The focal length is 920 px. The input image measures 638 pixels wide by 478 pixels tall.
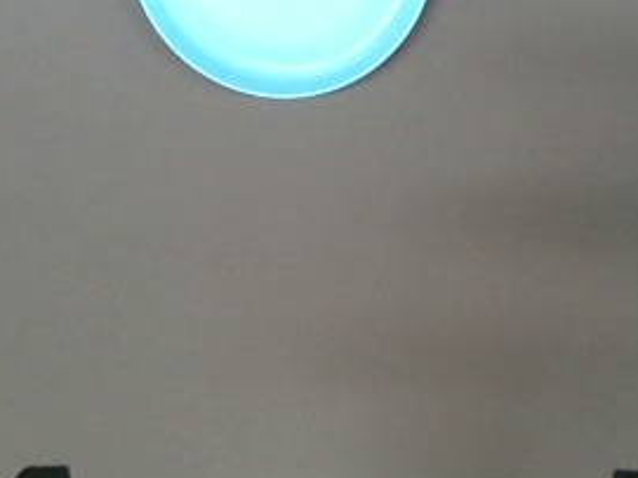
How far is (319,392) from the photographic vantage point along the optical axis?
0.65 m

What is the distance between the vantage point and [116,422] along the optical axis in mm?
670

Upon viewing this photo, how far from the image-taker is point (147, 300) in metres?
0.64

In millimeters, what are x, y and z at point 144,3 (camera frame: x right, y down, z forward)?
(-106, -145, 562)

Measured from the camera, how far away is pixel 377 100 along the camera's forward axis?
582mm

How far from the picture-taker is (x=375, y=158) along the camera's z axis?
0.59 metres

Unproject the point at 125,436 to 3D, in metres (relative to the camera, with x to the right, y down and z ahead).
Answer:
(-0.136, 0.139, 0.673)

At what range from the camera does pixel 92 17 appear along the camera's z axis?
585 millimetres

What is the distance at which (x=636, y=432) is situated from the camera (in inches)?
24.94

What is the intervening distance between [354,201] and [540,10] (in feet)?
0.56

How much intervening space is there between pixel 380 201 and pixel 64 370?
25.3cm

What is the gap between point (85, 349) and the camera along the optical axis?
0.66 metres

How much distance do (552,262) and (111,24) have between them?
1.068 ft

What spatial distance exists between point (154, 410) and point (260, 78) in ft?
0.82

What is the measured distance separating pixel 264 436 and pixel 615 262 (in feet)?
0.90

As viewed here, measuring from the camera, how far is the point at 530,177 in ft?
1.93

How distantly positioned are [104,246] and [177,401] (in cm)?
12.2

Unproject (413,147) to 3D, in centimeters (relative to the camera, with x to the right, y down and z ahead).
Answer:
(6.2, -6.0, 58.9)
